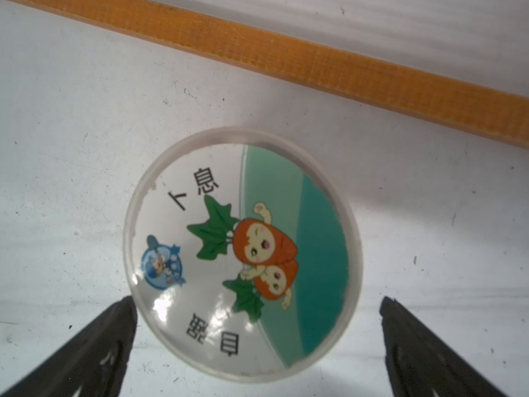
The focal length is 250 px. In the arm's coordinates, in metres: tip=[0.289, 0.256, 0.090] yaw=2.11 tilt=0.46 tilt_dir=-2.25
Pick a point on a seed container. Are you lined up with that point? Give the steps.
Seed container: pixel (240, 254)
Spot straight below the gripper: (257, 315)
Gap right in the image ~ -0.004 m
Gap up in the image ~ 0.025 m
Image right, in the arm's axes = (cos(yaw), sin(yaw)) = (cos(2.11), sin(2.11)) = (-0.513, 0.858)
Image up, in the arm's axes = (-sin(yaw), cos(yaw)) = (-0.858, -0.513)
Move = gap right * image right + gap up * image up = -0.004 * (-0.513, 0.858) + 0.025 * (-0.858, -0.513) = (-0.019, -0.016) m
Goal = tip + move = (0.289, 0.256) + (-0.019, -0.016) = (0.270, 0.240) m
Length of the move = sqrt((-0.019)**2 + (-0.016)**2) = 0.025 m
Lined up (within 0.02 m)? 0.025 >= 0.02, so no
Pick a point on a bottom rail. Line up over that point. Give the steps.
Bottom rail: pixel (295, 58)
Spot straight below the gripper: (257, 315)
Gap right in the image ~ 0.011 m
Gap up in the image ~ 0.109 m
Image right, in the arm's axes = (cos(yaw), sin(yaw)) = (cos(2.11), sin(2.11)) = (-0.513, 0.858)
Image up, in the arm's axes = (-sin(yaw), cos(yaw)) = (-0.858, -0.513)
Move = gap right * image right + gap up * image up = 0.011 * (-0.513, 0.858) + 0.109 * (-0.858, -0.513) = (-0.099, -0.046) m
Goal = tip + move = (0.289, 0.256) + (-0.099, -0.046) = (0.190, 0.210) m
Length of the move = sqrt((-0.099)**2 + (-0.046)**2) = 0.109 m
Lined up already (within 0.02 m)? 0.109 >= 0.02, so no
